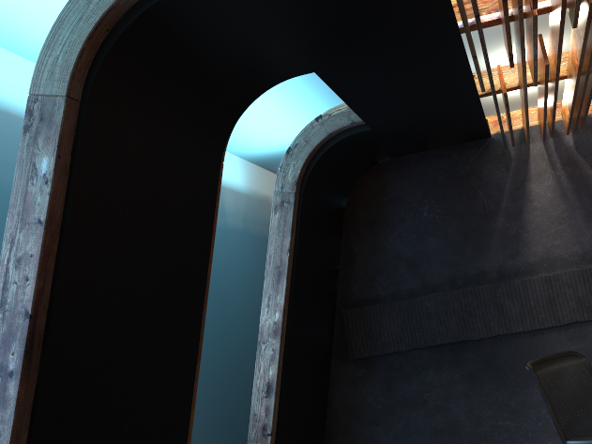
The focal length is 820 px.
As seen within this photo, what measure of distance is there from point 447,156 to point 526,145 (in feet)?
2.45

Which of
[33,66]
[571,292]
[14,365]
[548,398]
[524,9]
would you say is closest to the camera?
[14,365]

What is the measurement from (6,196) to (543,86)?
356 cm

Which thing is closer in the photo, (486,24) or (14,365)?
(14,365)

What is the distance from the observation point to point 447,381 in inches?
301

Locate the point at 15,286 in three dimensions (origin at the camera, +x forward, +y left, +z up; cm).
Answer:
(328, 108, -24)

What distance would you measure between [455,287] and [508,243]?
2.08 ft

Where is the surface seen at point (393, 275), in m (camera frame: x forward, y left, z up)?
(7.85, -0.92, -0.49)

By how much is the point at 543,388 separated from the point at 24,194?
3.08m

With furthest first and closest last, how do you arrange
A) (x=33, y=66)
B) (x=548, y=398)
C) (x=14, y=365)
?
(x=33, y=66) > (x=548, y=398) > (x=14, y=365)

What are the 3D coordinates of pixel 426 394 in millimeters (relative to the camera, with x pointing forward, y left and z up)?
(7691, -1178, -1530)

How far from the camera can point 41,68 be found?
11.0 feet

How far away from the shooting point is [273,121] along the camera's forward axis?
25.6ft

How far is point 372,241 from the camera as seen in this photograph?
7933 mm

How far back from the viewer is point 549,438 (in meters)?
7.37

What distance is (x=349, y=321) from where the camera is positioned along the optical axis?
311 inches

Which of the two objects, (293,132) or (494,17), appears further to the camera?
(293,132)

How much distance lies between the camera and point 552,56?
5167 mm

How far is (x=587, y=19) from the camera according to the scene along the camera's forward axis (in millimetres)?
4156

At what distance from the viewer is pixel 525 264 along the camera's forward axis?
7.53 meters

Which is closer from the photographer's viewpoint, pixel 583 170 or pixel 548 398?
pixel 548 398

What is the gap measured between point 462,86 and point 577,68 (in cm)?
79

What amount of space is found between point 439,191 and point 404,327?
4.22 ft
